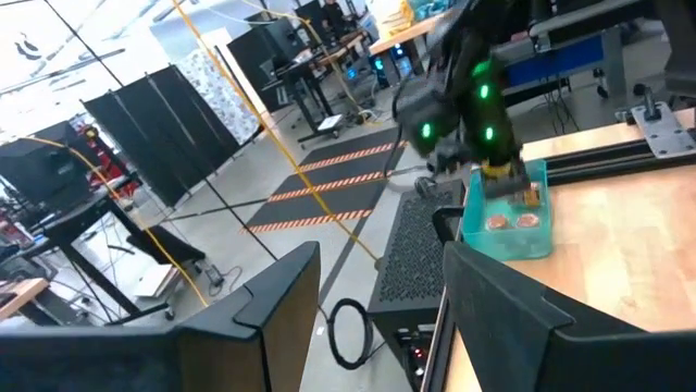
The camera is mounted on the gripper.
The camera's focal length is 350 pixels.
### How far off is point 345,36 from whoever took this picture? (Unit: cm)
461.9

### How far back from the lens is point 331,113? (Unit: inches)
186.5

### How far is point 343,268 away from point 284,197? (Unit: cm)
154.6

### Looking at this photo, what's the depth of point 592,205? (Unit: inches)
21.8

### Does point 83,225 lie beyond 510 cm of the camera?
No

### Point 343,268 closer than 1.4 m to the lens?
No

